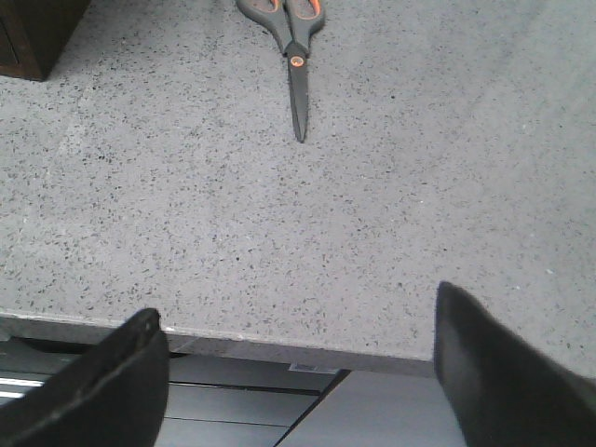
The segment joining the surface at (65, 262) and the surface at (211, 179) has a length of 0.10 m.
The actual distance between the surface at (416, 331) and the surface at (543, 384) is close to 0.21 m.
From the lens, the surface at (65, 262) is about 0.27 m away.
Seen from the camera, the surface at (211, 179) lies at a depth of 0.31 m.
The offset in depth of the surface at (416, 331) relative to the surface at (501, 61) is -0.16 m.
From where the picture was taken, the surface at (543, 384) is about 0.08 m away.
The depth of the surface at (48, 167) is 0.30 m.
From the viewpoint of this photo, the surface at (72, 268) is 0.26 m away.
